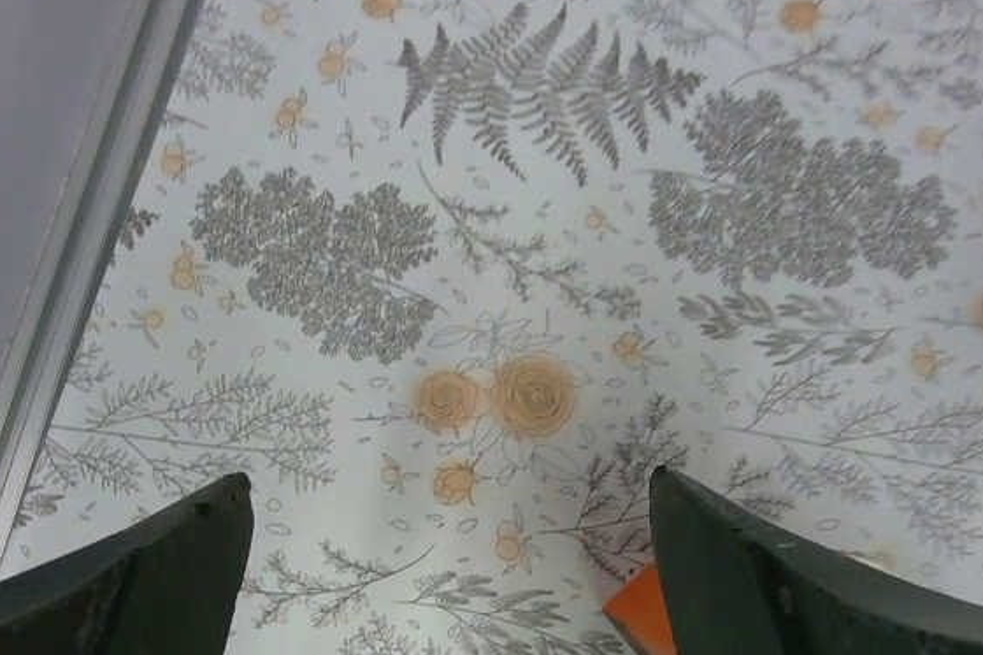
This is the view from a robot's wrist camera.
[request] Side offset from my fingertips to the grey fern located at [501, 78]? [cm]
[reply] 2.5 centimeters right
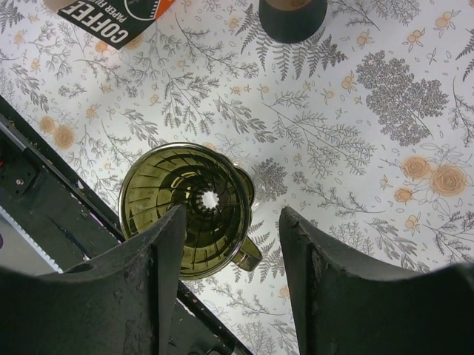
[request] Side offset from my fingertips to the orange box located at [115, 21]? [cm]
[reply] 15.9 centimeters left
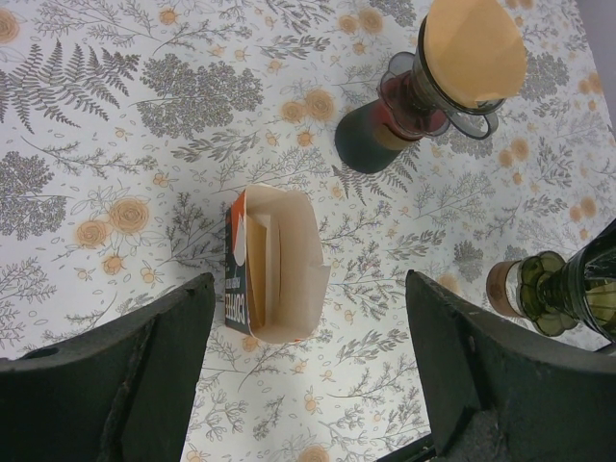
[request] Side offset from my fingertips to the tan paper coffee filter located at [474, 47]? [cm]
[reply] 14.0 centimeters right
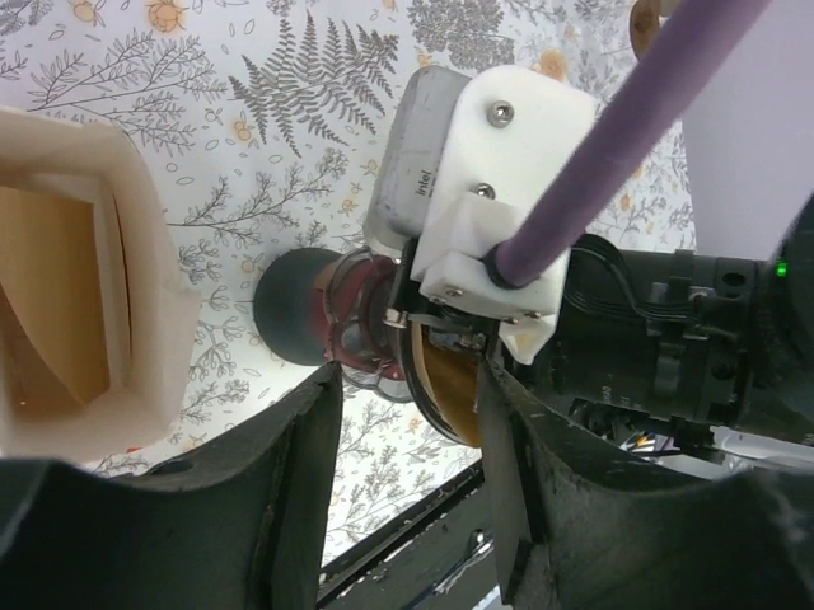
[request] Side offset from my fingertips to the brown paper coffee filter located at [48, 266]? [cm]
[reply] 17.5 centimeters left
